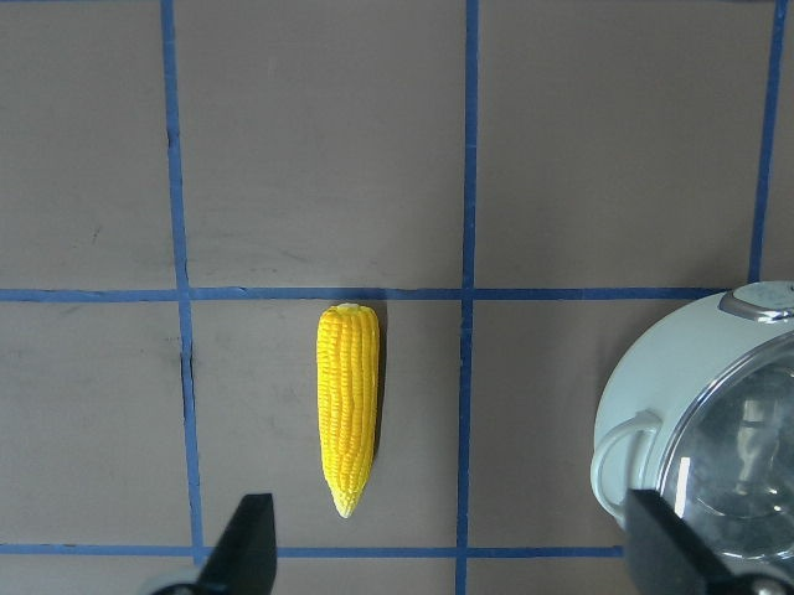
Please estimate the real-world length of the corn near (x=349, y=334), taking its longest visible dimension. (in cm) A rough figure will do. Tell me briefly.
Measured end to end, the corn near (x=349, y=334) is approximately 18 cm.
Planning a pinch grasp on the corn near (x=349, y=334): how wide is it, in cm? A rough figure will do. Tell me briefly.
The corn near (x=349, y=334) measures 5 cm across.
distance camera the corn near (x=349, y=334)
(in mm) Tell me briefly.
The camera is separated from the corn near (x=349, y=334) by 442 mm.
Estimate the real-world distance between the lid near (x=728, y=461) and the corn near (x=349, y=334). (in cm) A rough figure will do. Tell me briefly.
A string stretched from the lid near (x=728, y=461) to the corn near (x=349, y=334) would measure 31 cm.
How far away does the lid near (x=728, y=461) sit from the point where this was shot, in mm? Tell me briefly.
Relative to the camera, the lid near (x=728, y=461) sits at a depth of 450 mm.
